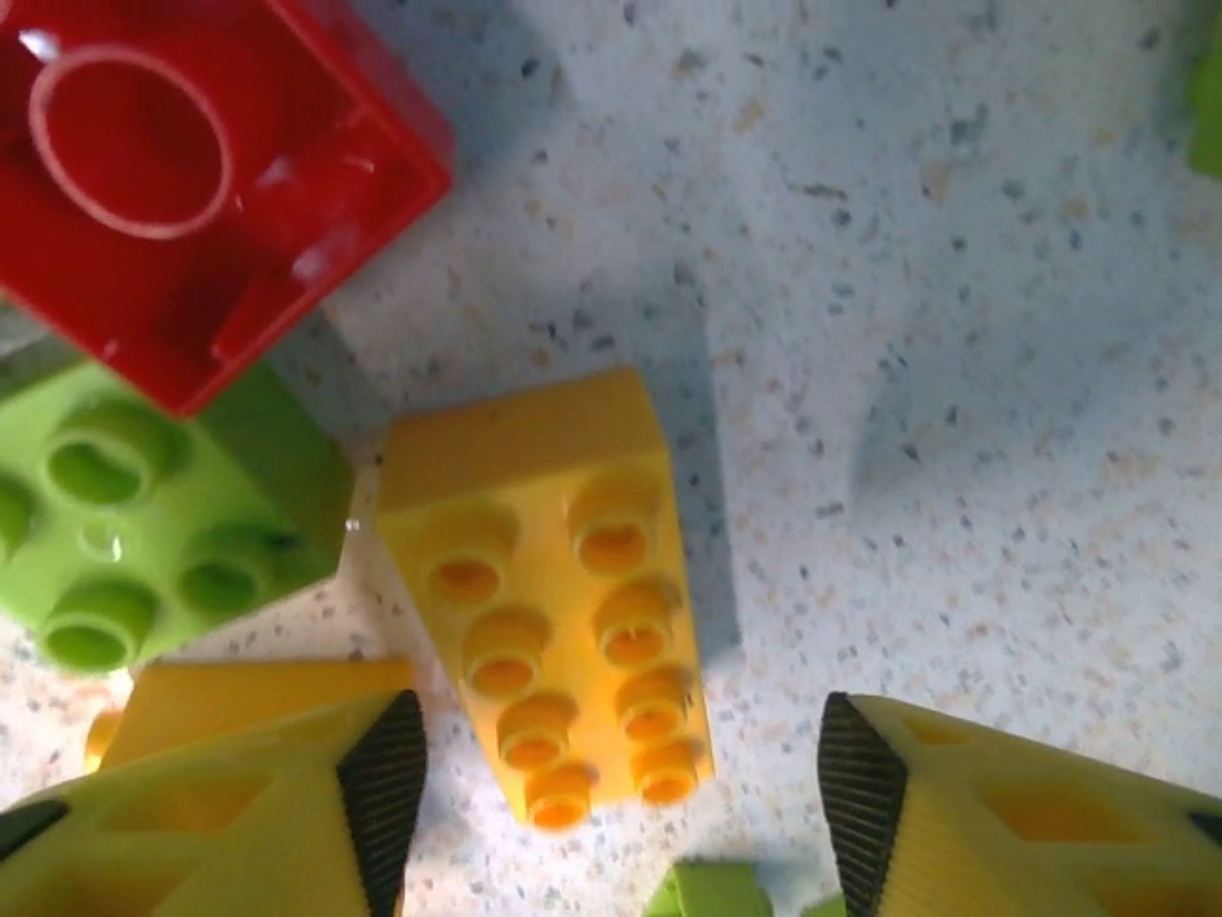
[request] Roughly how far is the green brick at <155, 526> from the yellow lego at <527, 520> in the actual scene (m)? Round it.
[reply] 0.04 m.
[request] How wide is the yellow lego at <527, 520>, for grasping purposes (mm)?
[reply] 30 mm.
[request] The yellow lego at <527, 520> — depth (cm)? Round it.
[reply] 8 cm.
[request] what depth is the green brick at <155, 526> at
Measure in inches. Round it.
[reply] 3 in.
